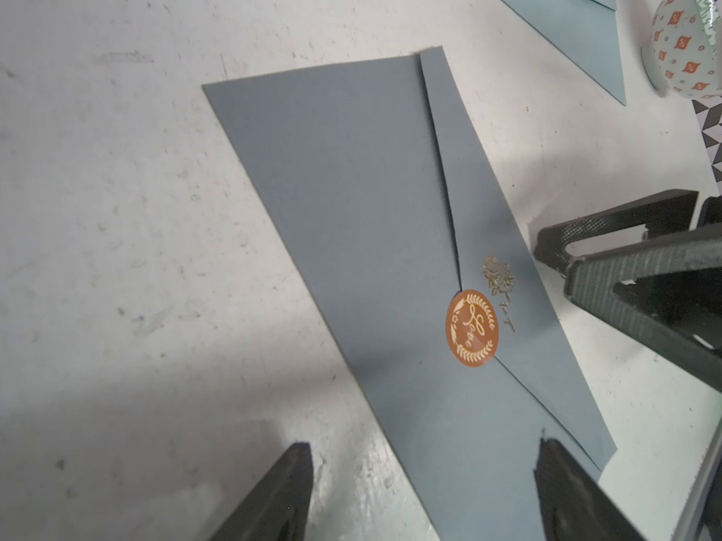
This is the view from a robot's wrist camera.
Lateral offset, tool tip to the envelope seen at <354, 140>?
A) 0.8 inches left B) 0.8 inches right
A
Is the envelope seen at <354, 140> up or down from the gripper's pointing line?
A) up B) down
A
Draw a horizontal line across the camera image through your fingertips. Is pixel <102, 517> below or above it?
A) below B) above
A
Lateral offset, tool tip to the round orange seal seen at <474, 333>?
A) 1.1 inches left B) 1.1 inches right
B
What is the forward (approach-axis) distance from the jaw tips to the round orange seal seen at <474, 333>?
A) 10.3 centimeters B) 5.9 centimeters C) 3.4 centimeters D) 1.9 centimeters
B
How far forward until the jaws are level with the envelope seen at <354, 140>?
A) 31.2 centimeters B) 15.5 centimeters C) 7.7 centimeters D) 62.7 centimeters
C
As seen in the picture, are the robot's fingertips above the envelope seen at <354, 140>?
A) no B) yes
A
